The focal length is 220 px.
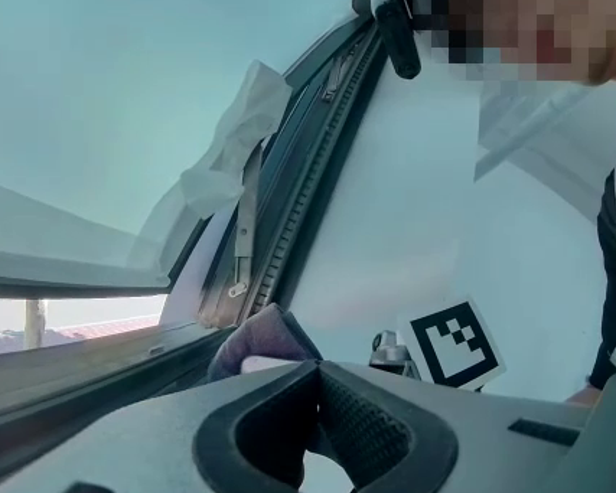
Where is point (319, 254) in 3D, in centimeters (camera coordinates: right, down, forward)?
(2.0, 1.4, 37.6)

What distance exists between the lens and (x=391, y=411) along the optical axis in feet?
0.191

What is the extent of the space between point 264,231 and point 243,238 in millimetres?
38

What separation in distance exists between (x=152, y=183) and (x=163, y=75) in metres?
0.136

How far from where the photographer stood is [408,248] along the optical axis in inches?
13.77

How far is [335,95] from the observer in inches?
15.34

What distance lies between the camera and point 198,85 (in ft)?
0.749

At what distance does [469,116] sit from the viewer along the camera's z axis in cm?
38.5

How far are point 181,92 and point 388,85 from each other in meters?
0.444

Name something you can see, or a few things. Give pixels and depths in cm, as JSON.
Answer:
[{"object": "cloth", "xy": [264, 340], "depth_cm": 17.0}]

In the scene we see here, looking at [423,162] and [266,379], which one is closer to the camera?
[266,379]

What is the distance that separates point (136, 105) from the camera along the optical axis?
0.575ft

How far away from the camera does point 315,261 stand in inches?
14.72

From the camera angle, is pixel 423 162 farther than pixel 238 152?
Yes

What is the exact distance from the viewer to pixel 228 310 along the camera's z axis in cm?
33.5

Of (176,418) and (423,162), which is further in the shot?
(423,162)

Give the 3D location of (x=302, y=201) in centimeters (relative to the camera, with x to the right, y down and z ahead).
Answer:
(-0.9, -7.4, 34.7)

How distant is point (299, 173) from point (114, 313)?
1.352 ft
